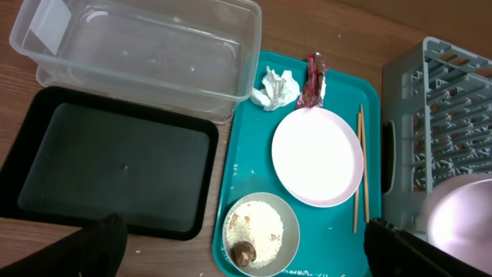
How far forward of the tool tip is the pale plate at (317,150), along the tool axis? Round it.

0.35 m forward.

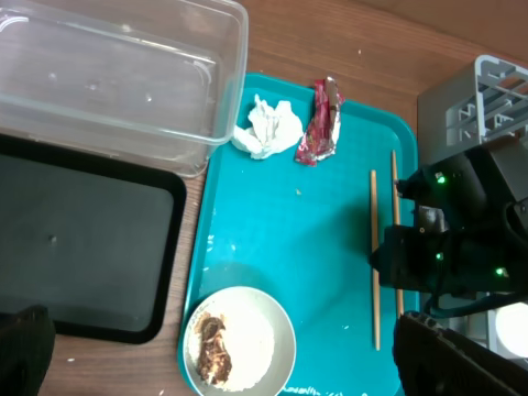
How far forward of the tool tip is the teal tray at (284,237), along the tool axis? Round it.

0.32 m forward.

